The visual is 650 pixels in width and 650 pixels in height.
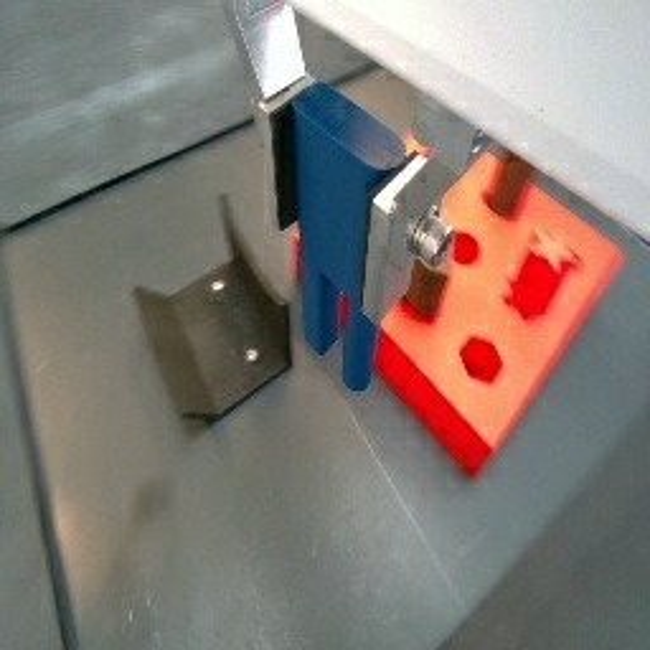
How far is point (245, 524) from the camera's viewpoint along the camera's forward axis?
0.32 meters

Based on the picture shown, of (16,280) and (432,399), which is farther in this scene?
(16,280)

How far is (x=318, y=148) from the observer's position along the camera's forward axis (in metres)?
0.12

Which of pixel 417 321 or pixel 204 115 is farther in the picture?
pixel 204 115

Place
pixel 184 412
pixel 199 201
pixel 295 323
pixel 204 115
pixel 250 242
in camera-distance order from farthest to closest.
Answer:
1. pixel 204 115
2. pixel 199 201
3. pixel 250 242
4. pixel 295 323
5. pixel 184 412

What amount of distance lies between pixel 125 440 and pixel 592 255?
0.46 metres

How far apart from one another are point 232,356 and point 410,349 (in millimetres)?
165

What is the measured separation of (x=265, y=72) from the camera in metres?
0.12

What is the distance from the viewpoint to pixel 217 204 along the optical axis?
48.0 centimetres

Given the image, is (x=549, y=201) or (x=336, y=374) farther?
(x=549, y=201)

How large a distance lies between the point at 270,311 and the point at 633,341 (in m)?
0.37

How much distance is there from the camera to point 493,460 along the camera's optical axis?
1.123ft

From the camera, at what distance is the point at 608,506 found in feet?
0.98

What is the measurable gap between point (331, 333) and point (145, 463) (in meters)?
0.23

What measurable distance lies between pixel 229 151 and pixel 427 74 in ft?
1.60

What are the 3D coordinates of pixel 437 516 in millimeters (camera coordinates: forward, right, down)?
(321, 98, 117)

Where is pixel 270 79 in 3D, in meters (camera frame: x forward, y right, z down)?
(0.120, -0.014, -0.056)

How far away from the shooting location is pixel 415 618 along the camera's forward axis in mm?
289

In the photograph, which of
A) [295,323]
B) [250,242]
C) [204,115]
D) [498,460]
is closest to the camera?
[498,460]

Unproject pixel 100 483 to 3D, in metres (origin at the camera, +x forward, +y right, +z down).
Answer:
(0.330, -0.182, 0.100)

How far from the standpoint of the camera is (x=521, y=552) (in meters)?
0.31

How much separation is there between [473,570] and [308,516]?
131 mm

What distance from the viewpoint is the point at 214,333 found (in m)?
0.39
